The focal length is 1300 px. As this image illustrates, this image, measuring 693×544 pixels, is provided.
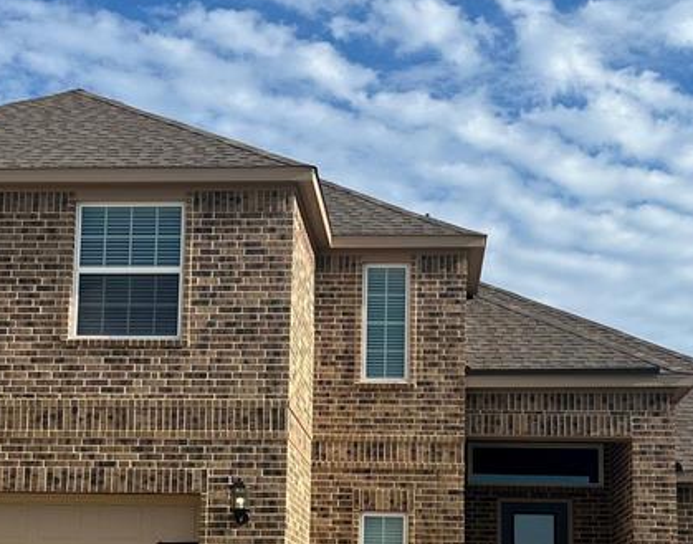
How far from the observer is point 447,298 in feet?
52.1

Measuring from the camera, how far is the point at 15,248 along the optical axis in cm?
1404

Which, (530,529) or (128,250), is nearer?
(128,250)

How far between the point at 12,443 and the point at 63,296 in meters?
1.66

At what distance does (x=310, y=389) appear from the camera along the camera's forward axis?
15399mm

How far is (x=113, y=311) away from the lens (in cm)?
1393

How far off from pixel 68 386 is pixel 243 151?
328 cm

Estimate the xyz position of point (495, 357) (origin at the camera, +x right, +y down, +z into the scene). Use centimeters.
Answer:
(184, 107, 1604)

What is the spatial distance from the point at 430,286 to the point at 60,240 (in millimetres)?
4558

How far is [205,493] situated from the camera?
1334 cm

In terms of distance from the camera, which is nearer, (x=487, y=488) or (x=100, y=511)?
(x=100, y=511)

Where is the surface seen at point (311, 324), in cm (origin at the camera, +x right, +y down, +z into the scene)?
(-42, 64, 1561)

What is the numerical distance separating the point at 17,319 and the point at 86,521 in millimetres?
2290

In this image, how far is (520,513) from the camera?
16672mm

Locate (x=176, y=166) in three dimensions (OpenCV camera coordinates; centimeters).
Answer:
(-182, -112, 1396)

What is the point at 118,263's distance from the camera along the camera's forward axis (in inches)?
554

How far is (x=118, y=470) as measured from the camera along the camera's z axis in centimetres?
1340

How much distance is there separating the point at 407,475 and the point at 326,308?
229cm

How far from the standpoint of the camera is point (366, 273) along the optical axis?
52.6 ft

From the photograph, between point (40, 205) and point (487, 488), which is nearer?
point (40, 205)

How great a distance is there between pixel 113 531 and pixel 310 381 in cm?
310
